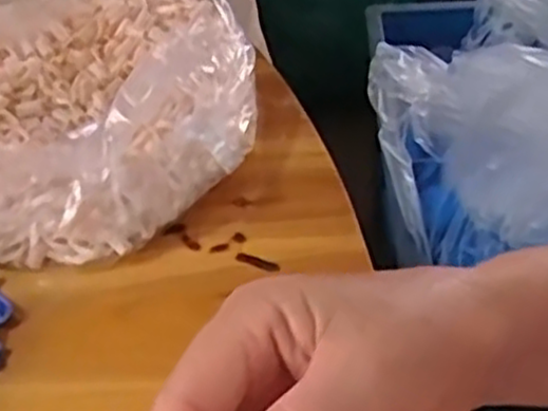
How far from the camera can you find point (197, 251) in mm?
384

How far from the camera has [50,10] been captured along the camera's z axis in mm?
492

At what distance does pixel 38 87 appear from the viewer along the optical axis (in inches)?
18.33

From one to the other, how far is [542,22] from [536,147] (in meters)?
0.385

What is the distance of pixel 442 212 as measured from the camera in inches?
34.79

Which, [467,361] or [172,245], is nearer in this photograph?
[467,361]

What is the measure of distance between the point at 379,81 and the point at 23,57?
0.630 meters

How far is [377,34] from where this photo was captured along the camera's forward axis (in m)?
1.186

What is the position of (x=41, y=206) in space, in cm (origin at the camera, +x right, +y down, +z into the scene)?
(-10.7, 0.0, 37.5)

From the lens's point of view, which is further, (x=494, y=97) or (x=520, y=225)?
(x=494, y=97)

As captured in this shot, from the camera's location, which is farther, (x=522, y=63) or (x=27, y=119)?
(x=522, y=63)

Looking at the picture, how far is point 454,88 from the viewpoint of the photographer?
102.2cm

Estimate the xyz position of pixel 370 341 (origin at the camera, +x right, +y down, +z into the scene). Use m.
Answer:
(0.026, 0.037, 0.215)

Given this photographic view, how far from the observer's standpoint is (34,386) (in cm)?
34.0

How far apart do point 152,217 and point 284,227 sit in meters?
0.064

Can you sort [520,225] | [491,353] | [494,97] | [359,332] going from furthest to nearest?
[494,97] → [520,225] → [491,353] → [359,332]

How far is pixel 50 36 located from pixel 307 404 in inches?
13.59

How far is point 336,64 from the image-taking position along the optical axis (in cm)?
160.3

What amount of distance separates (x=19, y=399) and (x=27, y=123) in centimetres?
17.9

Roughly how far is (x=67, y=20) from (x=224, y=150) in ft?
0.578

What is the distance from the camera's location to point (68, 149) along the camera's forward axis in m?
0.389

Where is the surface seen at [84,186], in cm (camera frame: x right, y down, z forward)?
(-8.7, -0.9, 37.5)

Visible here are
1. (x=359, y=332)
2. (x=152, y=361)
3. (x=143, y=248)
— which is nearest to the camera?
(x=359, y=332)
